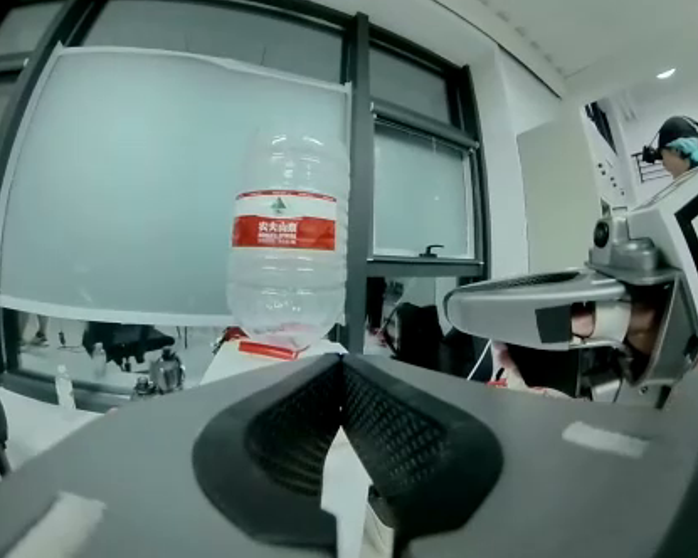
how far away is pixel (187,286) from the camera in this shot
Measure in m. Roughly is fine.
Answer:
about 0.90 m
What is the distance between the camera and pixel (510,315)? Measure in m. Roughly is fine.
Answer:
about 0.13 m
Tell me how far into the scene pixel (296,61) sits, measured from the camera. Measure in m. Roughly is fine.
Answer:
about 1.04 m
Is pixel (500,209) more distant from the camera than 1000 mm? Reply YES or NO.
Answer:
YES
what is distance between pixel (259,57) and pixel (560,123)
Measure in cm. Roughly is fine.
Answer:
about 164 cm
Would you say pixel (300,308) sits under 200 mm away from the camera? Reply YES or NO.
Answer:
NO
